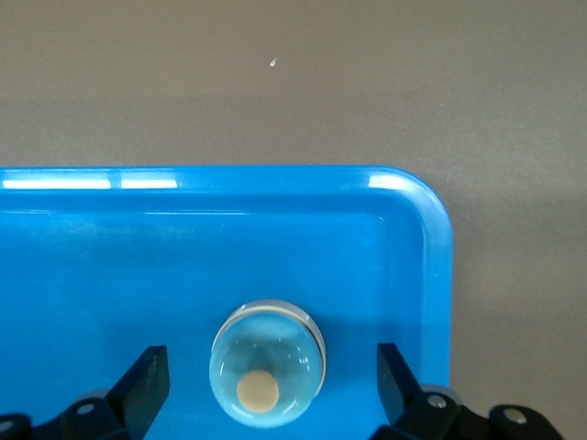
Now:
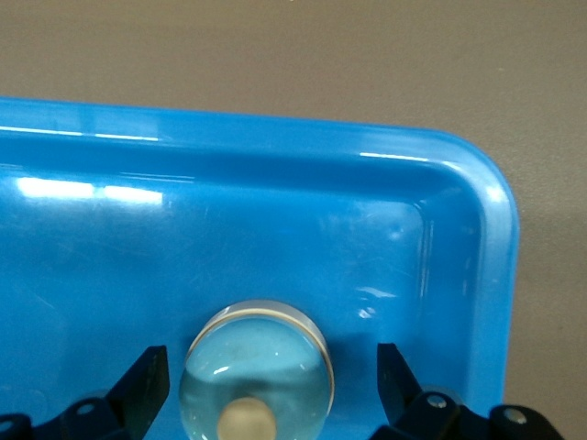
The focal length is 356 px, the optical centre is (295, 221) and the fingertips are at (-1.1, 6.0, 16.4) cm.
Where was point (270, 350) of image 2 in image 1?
[274, 337]
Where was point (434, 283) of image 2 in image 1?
[396, 277]
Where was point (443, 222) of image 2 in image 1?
[400, 231]
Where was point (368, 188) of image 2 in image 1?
[341, 209]
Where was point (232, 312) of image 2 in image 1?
[246, 309]
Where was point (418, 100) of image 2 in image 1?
[378, 135]
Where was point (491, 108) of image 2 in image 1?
[436, 136]
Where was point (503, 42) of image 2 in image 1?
[443, 83]
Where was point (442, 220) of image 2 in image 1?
[399, 230]
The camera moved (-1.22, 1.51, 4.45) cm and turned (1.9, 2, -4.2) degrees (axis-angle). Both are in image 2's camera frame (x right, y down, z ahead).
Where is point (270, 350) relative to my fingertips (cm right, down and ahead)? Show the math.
Same point in image 1: (274, 337)
Lens distortion: small
With the camera's turn undone = (274, 337) rotated by (-1.9, -2, 4.2) degrees = (252, 348)
Disparity in x = 252 - 270 = -18 px
Pixels from centre = 252 - 295 = -43 px
Depth = (focal length · move right - pixels from centre · move ahead) / disparity = (356 · (-1.22) - (-43) · 4.45) / (-18) = (-434.32 - (-191.35)) / (-18) = -242.97 / (-18) = 13.5 cm
Right of the camera = (x - centre x) · depth / focal length = (270 - 295) · 13.5 / 356 = -0.9 cm
Down from the camera = (y - centre y) · depth / focal length = (350 - 221) · 13.5 / 356 = 4.9 cm
From the fingertips = (right, down, depth) - fingertips = (-0.9, 4.9, 13.5) - (-1.1, 6.0, 16.4) = (0.2, -1.1, -2.9) cm
Between the fingers? maybe
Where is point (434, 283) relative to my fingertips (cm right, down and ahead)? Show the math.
Same point in image 1: (396, 277)
Lens distortion: small
With the camera's turn undone = (396, 277) rotated by (-1.9, -2, 4.2) degrees = (379, 295)
Disparity in x = 379 - 434 = -55 px
Pixels from centre = 379 - 295 = 84 px
Depth = (focal length · move right - pixels from centre · move ahead) / disparity = (356 · (-1.22) - 84 · 4.45) / (-55) = (-434.32 - 373.8) / (-55) = -808.12 / (-55) = 14.7 cm
Right of the camera = (x - centre x) · depth / focal length = (434 - 295) · 14.7 / 356 = 5.7 cm
Down from the camera = (y - centre y) · depth / focal length = (283 - 221) · 14.7 / 356 = 2.6 cm
From the fingertips = (right, down, depth) - fingertips = (5.7, 2.6, 14.7) - (-1.1, 6.0, 16.4) = (6.8, -3.4, -1.7) cm
Between the fingers? no
